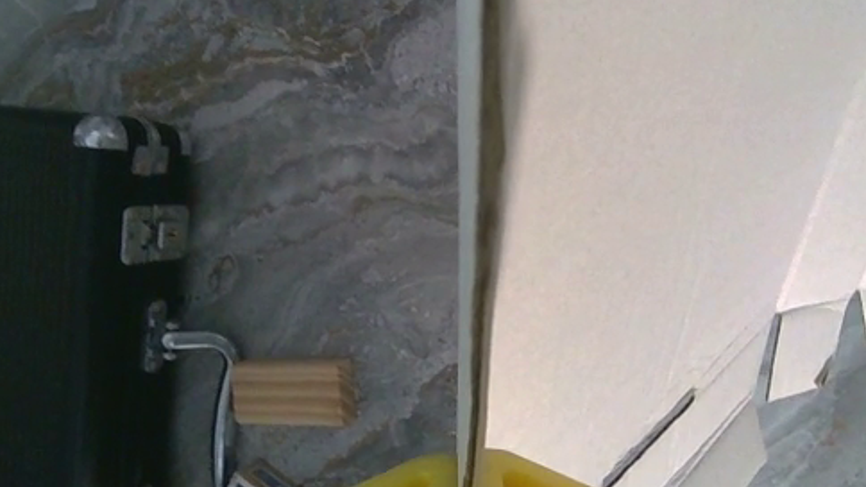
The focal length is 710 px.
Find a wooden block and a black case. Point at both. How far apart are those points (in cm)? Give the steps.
Wooden block: pixel (274, 391), depth ~ 33.5 cm
Black case: pixel (27, 233), depth ~ 31.3 cm
Gap in the image plane ~ 13.0 cm
Depth gap = 33.5 - 31.3 = 2.2 cm
Distance = sqrt(gap in the image plane**2 + depth gap**2) = sqrt(13.0**2 + 2.2**2) = 13.2 cm
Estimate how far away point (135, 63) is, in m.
0.373
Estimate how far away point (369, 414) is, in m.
0.335
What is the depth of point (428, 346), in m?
0.323
